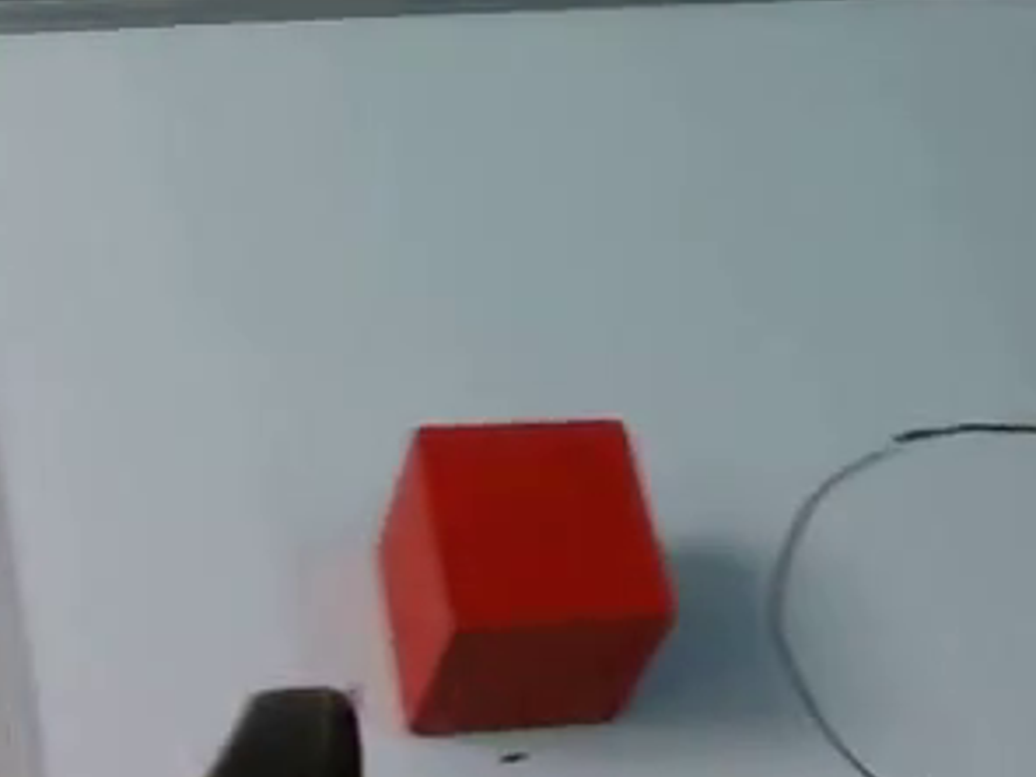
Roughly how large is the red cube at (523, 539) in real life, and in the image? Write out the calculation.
Physical span ≈ 6.6 cm
Edge pixels: (516, 426), (537, 726)
Apparent span = √((537 - 516)² + (726 - 426)²) = 301 px
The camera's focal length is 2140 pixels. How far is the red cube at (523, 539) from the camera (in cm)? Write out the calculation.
Distance from the camera = focal length × physical span / apparent span = 2140 × 6.6 / 301 = 46.9 cm
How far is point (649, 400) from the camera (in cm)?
54.3
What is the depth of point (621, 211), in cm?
59.0
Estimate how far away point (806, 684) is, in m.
0.49
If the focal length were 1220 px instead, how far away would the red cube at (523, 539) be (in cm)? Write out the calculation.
Distance from the camera = focal length × physical span / apparent span = 1220 × 6.6 / 301 = 26.8 cm
